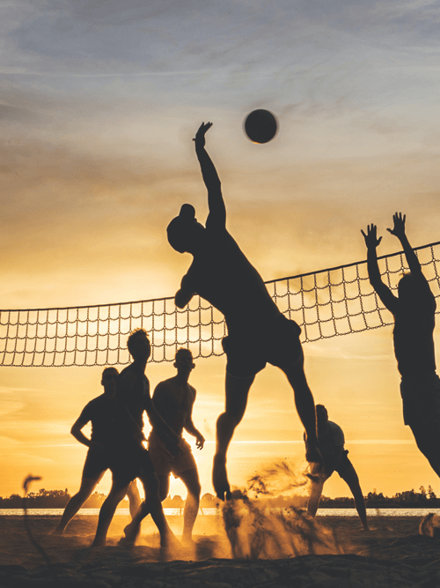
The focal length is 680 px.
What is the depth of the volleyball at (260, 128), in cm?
548.0
